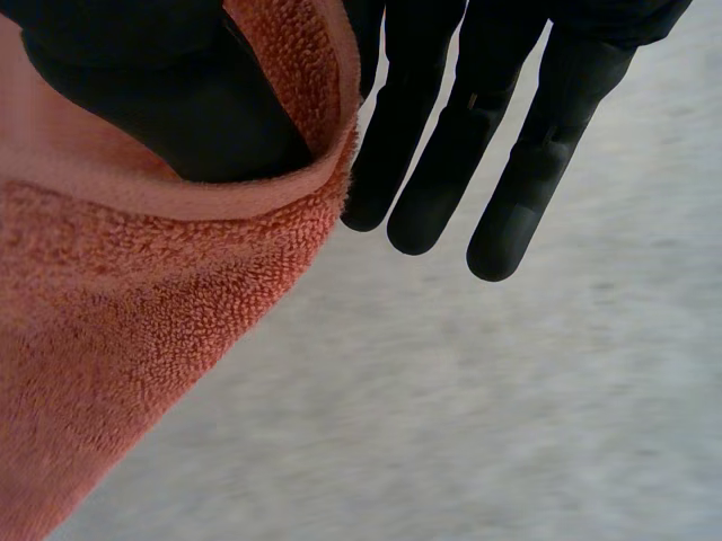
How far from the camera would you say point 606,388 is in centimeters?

63.2cm.

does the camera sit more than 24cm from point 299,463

Yep.

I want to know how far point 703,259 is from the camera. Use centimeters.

67.6cm.

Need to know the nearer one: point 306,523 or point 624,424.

Point 306,523.

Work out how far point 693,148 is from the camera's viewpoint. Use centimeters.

68.6cm.

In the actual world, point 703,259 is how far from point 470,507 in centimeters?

51.3cm.

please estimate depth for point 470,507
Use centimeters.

58.4cm.

